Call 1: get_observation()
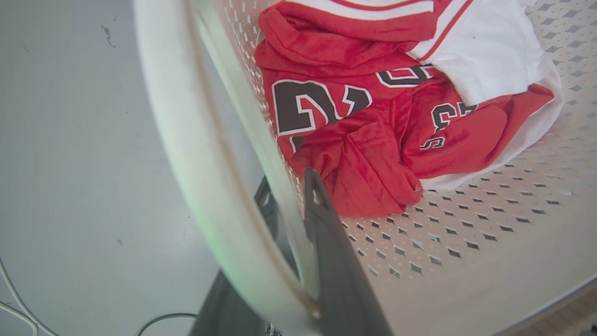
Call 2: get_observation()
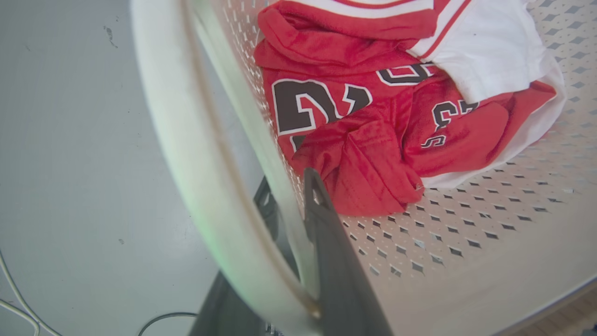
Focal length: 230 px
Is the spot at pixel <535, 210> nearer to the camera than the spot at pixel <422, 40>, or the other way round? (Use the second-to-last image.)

the spot at pixel <535, 210>

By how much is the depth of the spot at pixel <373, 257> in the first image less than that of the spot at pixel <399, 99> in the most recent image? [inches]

1.4 inches

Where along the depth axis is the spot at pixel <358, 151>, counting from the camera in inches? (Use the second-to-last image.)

approximately 7.9 inches

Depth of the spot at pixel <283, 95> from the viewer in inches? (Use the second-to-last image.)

approximately 7.8 inches

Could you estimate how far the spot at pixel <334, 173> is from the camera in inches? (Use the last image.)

approximately 8.3 inches

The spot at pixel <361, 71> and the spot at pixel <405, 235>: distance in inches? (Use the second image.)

approximately 5.4 inches

